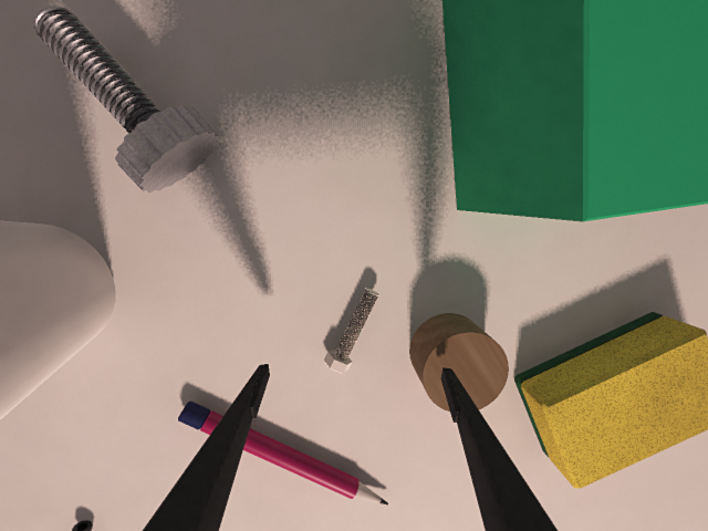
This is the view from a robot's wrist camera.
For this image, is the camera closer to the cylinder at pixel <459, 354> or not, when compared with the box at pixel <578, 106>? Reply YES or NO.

NO

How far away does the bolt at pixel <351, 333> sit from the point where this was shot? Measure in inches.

6.8 inches

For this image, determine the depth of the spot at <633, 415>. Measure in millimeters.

173 millimeters

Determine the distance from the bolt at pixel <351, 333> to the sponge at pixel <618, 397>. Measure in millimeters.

138 millimeters

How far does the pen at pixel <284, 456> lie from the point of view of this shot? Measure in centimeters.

18.5 centimeters

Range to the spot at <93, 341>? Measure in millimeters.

174 millimeters

